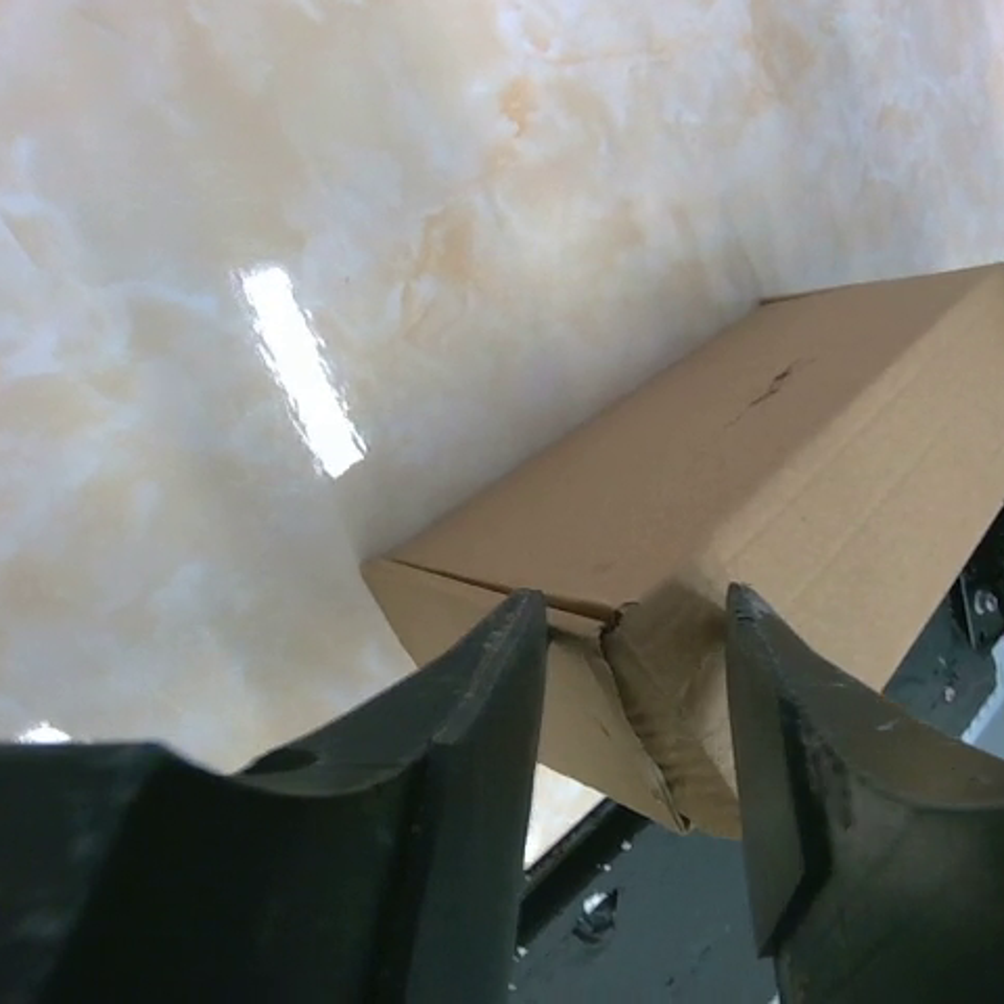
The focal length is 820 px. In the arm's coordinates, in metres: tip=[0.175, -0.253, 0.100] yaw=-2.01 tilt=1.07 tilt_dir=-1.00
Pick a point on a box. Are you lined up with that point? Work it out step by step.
Box: at (829, 454)
Spot straight below the gripper: (632, 608)
Gap right in the image ≈ 0.049 m
Gap up in the image ≈ 0.029 m
Image right, in the arm's axes = (cos(yaw), sin(yaw)) = (cos(-2.01), sin(-2.01)) = (-0.425, -0.905)
Image up, in the arm's axes = (-sin(yaw), cos(yaw)) = (0.905, -0.425)
Move = gap right × image right + gap up × image up = 0.049 × (-0.425, -0.905) + 0.029 × (0.905, -0.425) = (0.005, -0.057) m
Target = tip + move = (0.175, -0.253) + (0.005, -0.057) = (0.180, -0.310) m
Length of the move = √(0.005² + (-0.057)²) = 0.057 m
Lined up (within 0.02 m)? 0.057 ≥ 0.02, so no
